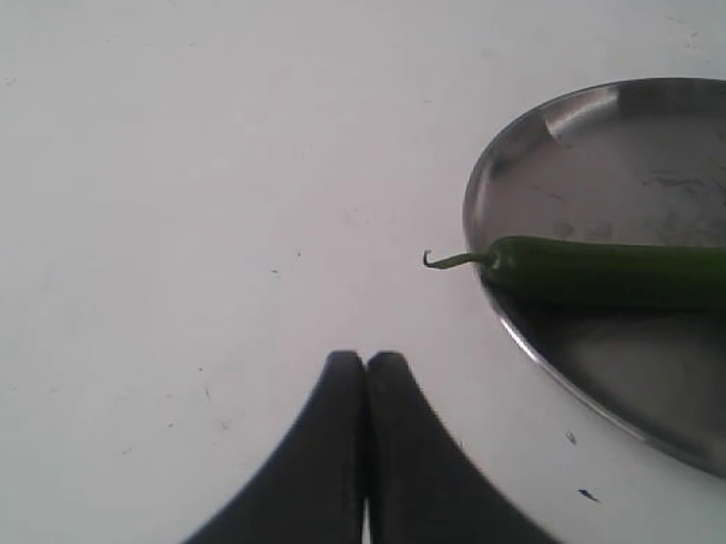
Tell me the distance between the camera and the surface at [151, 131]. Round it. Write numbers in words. forty centimetres
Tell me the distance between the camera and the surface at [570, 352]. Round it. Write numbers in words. twenty-eight centimetres
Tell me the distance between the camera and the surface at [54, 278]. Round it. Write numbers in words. thirty-one centimetres
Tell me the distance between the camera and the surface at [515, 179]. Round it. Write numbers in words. thirty-five centimetres
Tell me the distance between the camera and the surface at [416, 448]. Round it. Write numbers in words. nine centimetres
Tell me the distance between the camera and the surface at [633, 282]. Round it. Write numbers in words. twenty-eight centimetres
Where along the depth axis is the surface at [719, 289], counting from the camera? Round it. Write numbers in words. twenty-eight centimetres
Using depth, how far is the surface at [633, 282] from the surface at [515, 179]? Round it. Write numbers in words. nine centimetres
